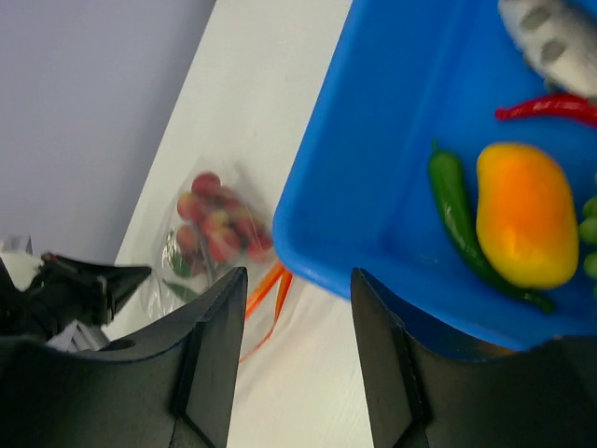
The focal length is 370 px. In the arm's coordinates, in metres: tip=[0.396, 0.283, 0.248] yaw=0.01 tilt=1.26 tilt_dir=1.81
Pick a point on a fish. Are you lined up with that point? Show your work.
Fish: pixel (549, 36)
Where the gripper would land if lowered straight down: (451, 313)
Gap right in the picture ≈ 0.116 m
Gap up in the picture ≈ 0.199 m
Picture right, in the arm's axes = (cos(yaw), sin(yaw)) = (cos(0.01), sin(0.01)) = (1.000, 0.010)
Picture up, in the arm's axes = (-sin(yaw), cos(yaw)) = (-0.010, 1.000)
Move = gap right · picture right + gap up · picture up = 0.116 · (1.000, 0.010) + 0.199 · (-0.010, 1.000) = (0.114, 0.200) m
Target = tip + move = (0.396, 0.283) + (0.114, 0.200) = (0.510, 0.483) m
Distance to move = √(0.114² + 0.200²) = 0.230 m
Lined up (within 0.02 m)? 0.230 ≥ 0.02, so no
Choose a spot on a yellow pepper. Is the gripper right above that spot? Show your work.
Yellow pepper: pixel (527, 215)
Where the gripper would land if lowered straight down: (451, 313)
Gap right in the picture ≈ 0.076 m
Gap up in the picture ≈ 0.060 m
Picture right, in the arm's axes = (cos(yaw), sin(yaw)) = (cos(0.01), sin(0.01)) = (1.000, 0.010)
Picture up, in the arm's axes = (-sin(yaw), cos(yaw)) = (-0.010, 1.000)
Move = gap right · picture right + gap up · picture up = 0.076 · (1.000, 0.010) + 0.060 · (-0.010, 1.000) = (0.075, 0.061) m
Target = tip + move = (0.396, 0.283) + (0.075, 0.061) = (0.471, 0.344) m
Distance to move = √(0.075² + 0.061²) = 0.097 m
Lined up (within 0.02 m)? 0.097 ≥ 0.02, so no
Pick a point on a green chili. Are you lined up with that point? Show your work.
Green chili: pixel (452, 202)
Where the gripper would land if lowered straight down: (451, 313)
Gap right in the picture ≈ 0.022 m
Gap up in the picture ≈ 0.092 m
Picture right, in the arm's axes = (cos(yaw), sin(yaw)) = (cos(0.01), sin(0.01)) = (1.000, 0.010)
Picture up, in the arm's axes = (-sin(yaw), cos(yaw)) = (-0.010, 1.000)
Move = gap right · picture right + gap up · picture up = 0.022 · (1.000, 0.010) + 0.092 · (-0.010, 1.000) = (0.021, 0.092) m
Target = tip + move = (0.396, 0.283) + (0.021, 0.092) = (0.417, 0.375) m
Distance to move = √(0.021² + 0.092²) = 0.094 m
Lined up (within 0.02 m)? 0.094 ≥ 0.02, so no
